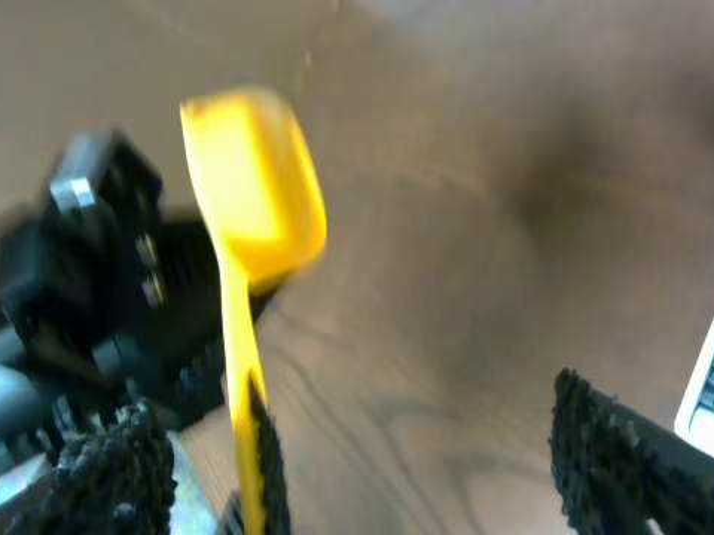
Would a 0.2 metres advance of the TCP along its approach vector fall short of the scoop? (yes/no)
no

In the wrist-mounted camera's picture, how far above or below the tool's aim does the scoop appear?
up by 0.041 metres

gripper has to go right for the scoop? (yes/no)
no

